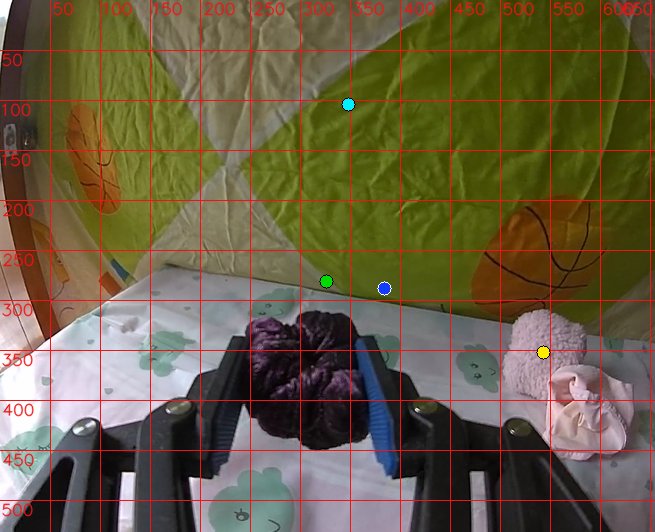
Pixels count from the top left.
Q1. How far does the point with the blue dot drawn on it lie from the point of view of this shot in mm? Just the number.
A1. 326

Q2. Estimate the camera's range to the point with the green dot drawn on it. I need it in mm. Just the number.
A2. 342

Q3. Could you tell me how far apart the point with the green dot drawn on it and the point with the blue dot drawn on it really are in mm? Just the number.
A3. 62

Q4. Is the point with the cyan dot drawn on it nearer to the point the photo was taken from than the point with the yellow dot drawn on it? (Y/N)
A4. N

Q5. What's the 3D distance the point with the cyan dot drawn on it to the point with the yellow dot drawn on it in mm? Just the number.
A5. 250

